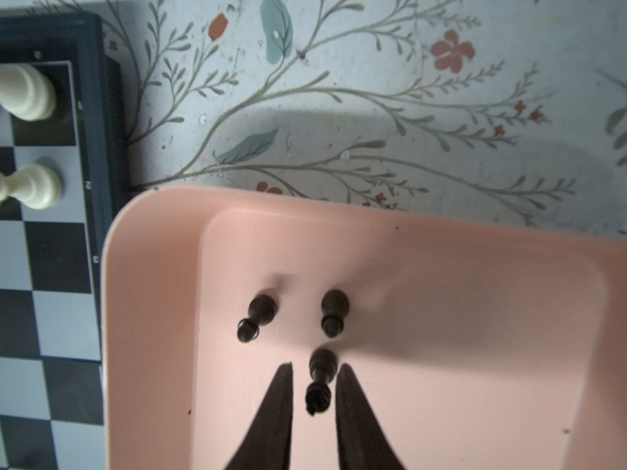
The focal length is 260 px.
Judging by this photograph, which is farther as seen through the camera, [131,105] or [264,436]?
[131,105]

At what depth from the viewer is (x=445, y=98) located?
0.10 m

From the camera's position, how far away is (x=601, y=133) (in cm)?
9.5

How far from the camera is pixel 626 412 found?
0.313 feet

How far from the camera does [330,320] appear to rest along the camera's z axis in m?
0.09

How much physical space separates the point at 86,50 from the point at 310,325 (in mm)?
128

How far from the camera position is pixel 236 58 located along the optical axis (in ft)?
0.35

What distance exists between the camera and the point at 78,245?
105mm

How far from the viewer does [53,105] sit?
9.6cm

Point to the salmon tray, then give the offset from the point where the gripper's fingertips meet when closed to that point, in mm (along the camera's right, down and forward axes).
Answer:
(482, 326), offset (70, -13, 13)

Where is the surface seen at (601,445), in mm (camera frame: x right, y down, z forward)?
(111, 76, 103)

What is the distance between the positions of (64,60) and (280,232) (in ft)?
0.32

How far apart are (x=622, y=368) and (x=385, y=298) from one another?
8.8cm

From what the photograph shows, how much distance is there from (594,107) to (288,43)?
11.6 cm

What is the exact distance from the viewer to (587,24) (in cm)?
9.0

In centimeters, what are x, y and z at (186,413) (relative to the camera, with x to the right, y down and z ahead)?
(-6.0, 8.0, 12.8)

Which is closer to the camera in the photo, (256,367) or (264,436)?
(264,436)

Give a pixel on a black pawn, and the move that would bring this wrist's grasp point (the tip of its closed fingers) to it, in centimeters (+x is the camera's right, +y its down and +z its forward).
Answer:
(319,380), offset (0.3, 0.4, 0.7)
